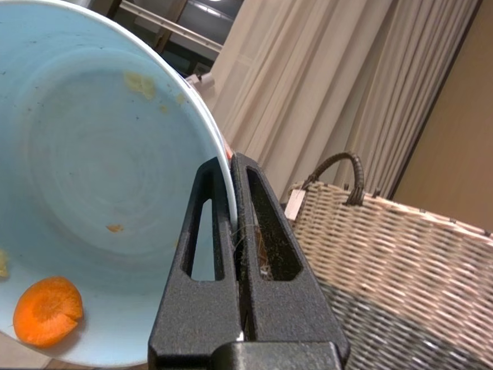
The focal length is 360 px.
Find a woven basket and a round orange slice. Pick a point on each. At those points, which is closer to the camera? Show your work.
Woven basket: at (415, 270), depth ≈ 45.7 cm
Round orange slice: at (47, 311), depth ≈ 16.1 cm
Comparison: 16.1 < 45.7
Closer to the camera: round orange slice
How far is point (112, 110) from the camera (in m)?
0.17
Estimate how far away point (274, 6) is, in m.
1.30
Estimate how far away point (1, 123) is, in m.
0.17
